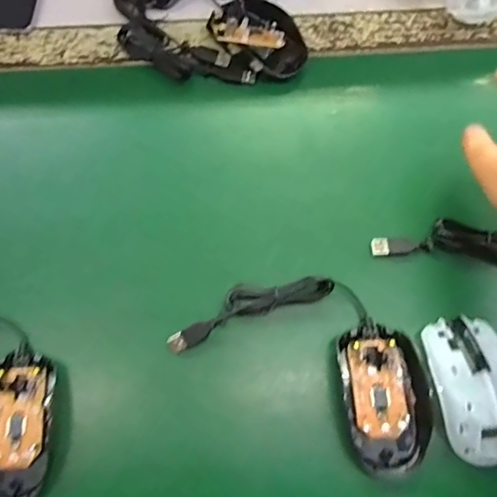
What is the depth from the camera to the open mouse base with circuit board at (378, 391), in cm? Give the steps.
Opposite edges: (374, 324), (399, 475)
Physical size across the view ~ 11.4 cm
Size in pixels = sqrt((399 - 374)**2 + (475 - 324)**2) = 153 px
Focal length ~ 460 px
Distance = focal length * physical size / size in pixels = 460 * 11.4 / 153 = 34.3 cm
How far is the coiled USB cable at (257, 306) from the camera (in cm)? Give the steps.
Opposite edges: (166, 341), (330, 278)
Physical size across the view ~ 13.7 cm
Size in pixels = sqrt((330 - 166)**2 + (341 - 278)**2) = 176 px
Distance = focal length * physical size / size in pixels = 460 * 13.7 / 176 = 35.8 cm
